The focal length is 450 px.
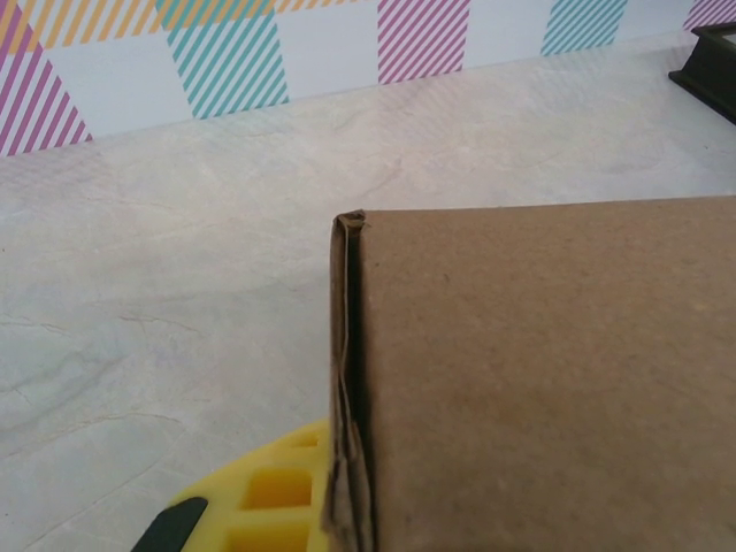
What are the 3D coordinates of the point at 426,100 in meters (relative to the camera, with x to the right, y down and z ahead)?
(0.060, -0.163, 0.415)

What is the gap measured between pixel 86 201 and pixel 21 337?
12.0cm

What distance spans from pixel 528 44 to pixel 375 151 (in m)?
0.219

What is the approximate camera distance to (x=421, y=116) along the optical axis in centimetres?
39.9

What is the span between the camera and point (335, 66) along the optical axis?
40.8 cm

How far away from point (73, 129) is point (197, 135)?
4.07 inches

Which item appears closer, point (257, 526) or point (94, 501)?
point (257, 526)

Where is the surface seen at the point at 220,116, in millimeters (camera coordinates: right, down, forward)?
(-128, -146, 408)

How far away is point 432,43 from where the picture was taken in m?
0.419

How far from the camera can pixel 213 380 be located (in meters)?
0.243

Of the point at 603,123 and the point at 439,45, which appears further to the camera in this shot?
the point at 439,45

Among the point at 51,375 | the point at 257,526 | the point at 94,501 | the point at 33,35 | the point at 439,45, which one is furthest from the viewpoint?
the point at 439,45

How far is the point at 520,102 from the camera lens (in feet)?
1.337

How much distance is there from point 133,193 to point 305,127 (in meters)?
0.150

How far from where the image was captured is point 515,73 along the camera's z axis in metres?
0.442

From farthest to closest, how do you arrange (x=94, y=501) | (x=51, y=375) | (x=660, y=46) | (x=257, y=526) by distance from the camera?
(x=660, y=46), (x=51, y=375), (x=94, y=501), (x=257, y=526)

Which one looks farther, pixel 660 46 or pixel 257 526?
pixel 660 46

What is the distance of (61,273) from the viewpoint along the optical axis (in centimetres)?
29.5

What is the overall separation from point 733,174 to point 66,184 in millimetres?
515

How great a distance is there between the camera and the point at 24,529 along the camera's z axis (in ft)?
0.653

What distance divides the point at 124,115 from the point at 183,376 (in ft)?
0.858

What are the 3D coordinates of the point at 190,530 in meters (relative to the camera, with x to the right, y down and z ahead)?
(-0.023, 0.034, 0.061)

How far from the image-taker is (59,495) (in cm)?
20.8
